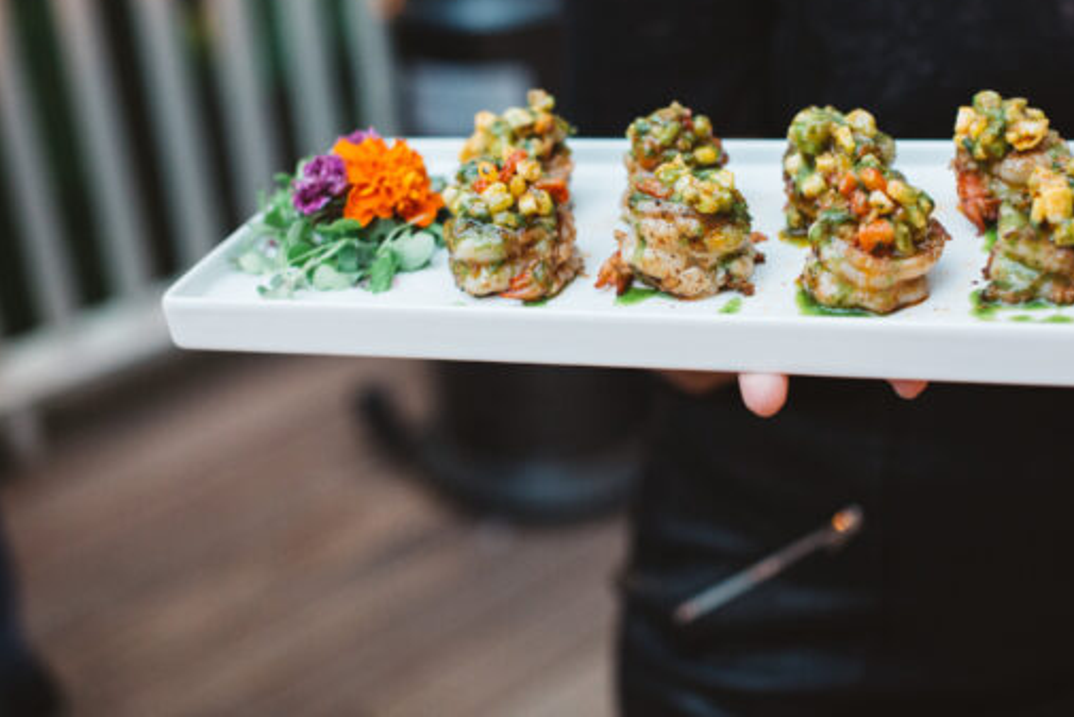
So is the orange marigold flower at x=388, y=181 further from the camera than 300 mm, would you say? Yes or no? yes
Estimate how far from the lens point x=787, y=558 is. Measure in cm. Looks like 65.7 cm.
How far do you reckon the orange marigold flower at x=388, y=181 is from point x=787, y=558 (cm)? Best guess: 21.1 cm.
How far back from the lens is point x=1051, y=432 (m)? It's about 0.635 m away.
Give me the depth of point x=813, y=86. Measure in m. Looks like 0.632 m.
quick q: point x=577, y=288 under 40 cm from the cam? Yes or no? no
